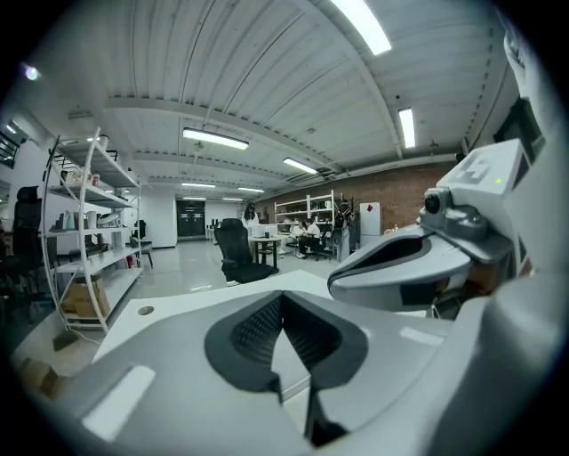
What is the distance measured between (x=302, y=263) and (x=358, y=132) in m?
3.00

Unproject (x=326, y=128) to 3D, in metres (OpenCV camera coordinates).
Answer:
(0.770, -1.771, 2.065)

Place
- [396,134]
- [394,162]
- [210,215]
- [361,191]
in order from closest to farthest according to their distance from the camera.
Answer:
[396,134] → [394,162] → [361,191] → [210,215]

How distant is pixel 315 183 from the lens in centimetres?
423.3

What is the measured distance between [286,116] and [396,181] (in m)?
2.96

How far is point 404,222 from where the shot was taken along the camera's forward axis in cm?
257.5

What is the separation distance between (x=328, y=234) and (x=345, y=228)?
72.6cm

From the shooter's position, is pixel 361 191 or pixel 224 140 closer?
pixel 224 140

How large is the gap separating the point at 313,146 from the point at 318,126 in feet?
2.07

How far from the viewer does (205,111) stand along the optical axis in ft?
4.40

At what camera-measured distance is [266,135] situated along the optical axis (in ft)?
6.82

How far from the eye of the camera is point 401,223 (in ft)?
8.66

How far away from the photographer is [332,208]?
3520 millimetres

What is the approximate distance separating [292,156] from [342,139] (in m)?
1.21

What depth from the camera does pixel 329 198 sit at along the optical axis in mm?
3666

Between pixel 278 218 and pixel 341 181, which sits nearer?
pixel 341 181

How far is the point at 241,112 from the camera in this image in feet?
5.42

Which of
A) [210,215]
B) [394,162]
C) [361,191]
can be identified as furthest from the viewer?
[210,215]

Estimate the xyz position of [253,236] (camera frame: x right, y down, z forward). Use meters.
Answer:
(-0.544, 0.185, 2.353)

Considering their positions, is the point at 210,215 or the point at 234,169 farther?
the point at 210,215

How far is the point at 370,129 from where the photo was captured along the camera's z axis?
1.90 m

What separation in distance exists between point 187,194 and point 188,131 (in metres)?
3.67

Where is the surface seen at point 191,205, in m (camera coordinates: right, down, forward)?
(-3.505, -0.789, 4.462)
